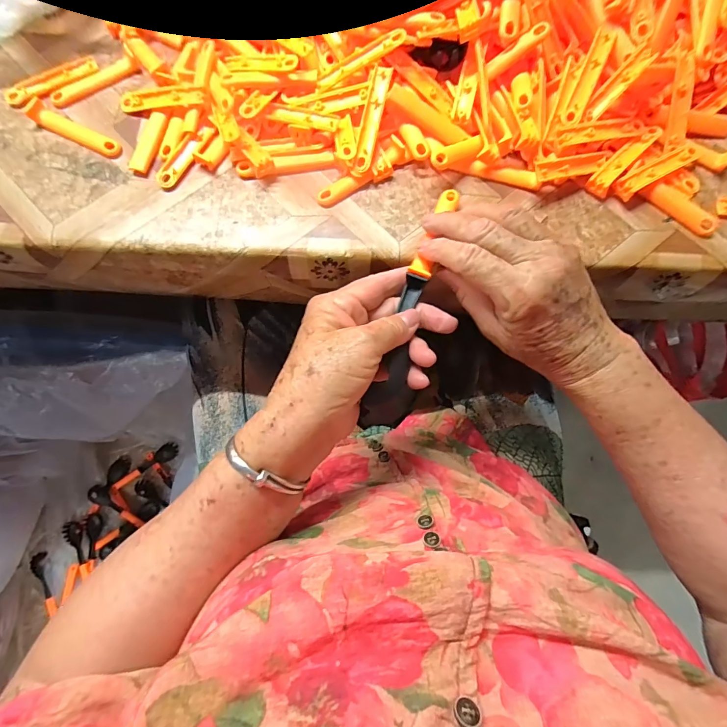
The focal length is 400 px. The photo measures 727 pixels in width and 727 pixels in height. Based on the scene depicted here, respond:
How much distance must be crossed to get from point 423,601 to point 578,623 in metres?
0.07

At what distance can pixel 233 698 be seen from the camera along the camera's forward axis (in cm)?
16.5

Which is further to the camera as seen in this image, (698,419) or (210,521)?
(698,419)

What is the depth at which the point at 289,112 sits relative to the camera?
30.5 centimetres

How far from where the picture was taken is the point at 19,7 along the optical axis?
309mm

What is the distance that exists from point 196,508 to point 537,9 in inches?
16.28

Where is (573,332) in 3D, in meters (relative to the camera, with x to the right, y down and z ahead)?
(0.134, -0.020, 0.252)

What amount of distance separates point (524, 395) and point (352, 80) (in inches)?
13.04

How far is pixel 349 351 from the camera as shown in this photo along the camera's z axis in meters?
0.23

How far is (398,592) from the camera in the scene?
7.18 inches

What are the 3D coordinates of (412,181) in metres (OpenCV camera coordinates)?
(0.039, -0.145, 0.315)

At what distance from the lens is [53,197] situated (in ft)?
1.00

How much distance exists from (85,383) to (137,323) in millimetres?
114

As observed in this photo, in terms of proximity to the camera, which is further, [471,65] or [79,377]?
[79,377]

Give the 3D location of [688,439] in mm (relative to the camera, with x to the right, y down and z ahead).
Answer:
(205, 48, 250)

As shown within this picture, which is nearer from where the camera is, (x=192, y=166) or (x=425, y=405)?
(x=192, y=166)

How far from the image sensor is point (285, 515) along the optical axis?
25.3 centimetres

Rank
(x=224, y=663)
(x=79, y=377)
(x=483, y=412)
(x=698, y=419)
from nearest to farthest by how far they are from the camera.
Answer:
(x=224, y=663) < (x=698, y=419) < (x=483, y=412) < (x=79, y=377)

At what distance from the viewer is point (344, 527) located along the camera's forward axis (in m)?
0.27

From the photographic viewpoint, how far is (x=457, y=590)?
0.604 feet

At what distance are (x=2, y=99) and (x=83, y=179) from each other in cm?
10.3

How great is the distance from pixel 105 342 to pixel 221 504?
469 millimetres

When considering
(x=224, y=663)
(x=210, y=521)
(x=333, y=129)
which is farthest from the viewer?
(x=333, y=129)
